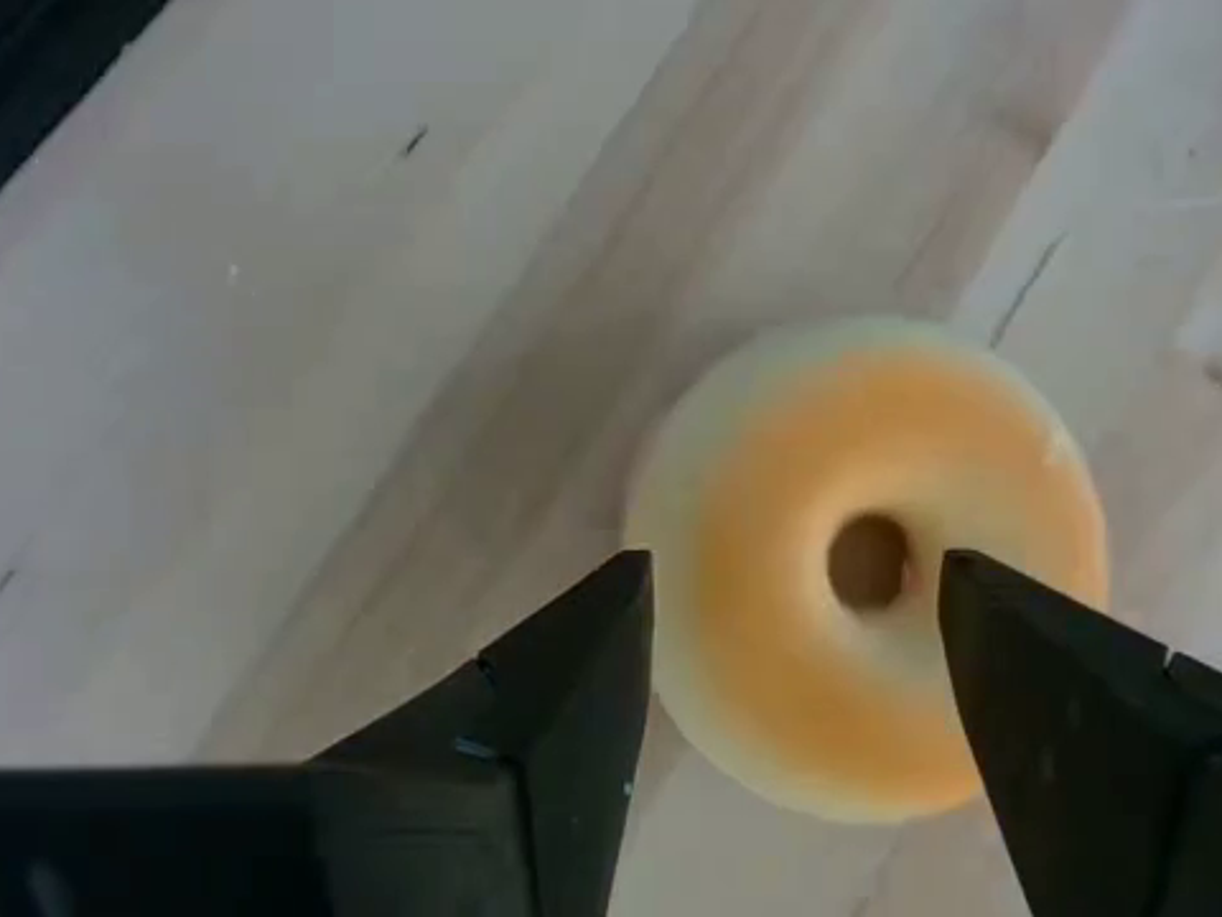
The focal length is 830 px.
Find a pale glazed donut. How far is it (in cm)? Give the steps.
Location: (856, 419)
Edge pixels: (716, 762), (990, 354)
Apparent size = sqrt((990 - 716)^2 + (762 - 354)^2) = 491 px
Real size: about 7.9 cm
Distance from the camera = focal length * real size / apparent size = 830 * 7.9 / 491 = 13.4 cm
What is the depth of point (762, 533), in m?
0.126
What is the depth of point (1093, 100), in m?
0.179
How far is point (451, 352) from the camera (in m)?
0.145
